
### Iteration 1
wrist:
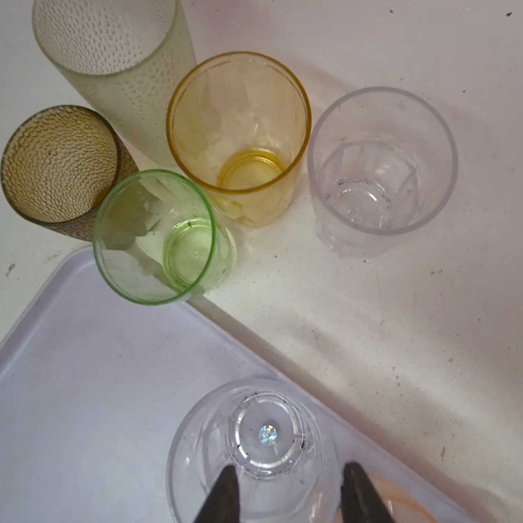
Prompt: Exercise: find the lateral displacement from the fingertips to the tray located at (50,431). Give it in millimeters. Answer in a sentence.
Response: The side offset from the fingertips to the tray located at (50,431) works out to 178 mm to the left.

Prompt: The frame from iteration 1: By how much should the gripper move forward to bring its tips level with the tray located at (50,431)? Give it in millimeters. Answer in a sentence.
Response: Depth-wise, along the approach, the tray located at (50,431) lies in front of the fingers by 122 mm.


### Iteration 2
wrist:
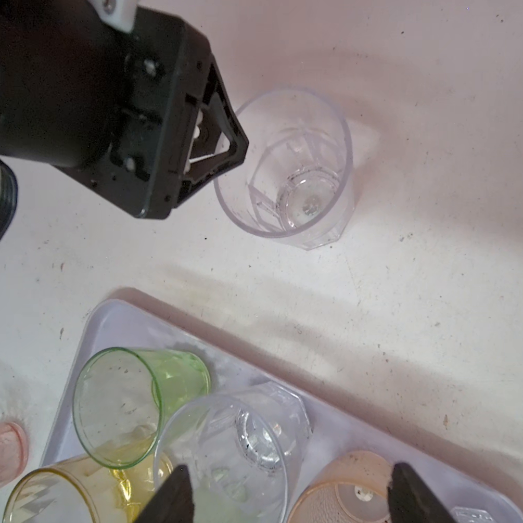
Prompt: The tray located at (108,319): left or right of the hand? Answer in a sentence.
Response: To grasp the tray located at (108,319), the jaws have to slide left.


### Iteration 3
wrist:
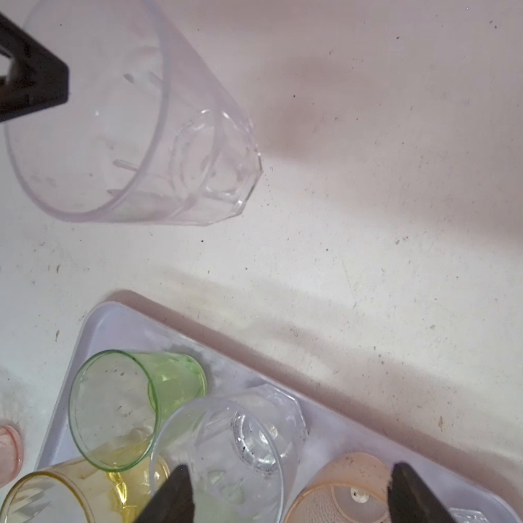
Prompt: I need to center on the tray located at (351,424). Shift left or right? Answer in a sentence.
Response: Horizontally, the tray located at (351,424) is offset from the gripper to the right.

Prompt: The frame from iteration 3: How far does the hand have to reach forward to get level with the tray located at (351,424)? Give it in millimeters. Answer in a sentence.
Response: Depth-wise, along the approach, the tray located at (351,424) lies in front of the fingers by 126 mm.

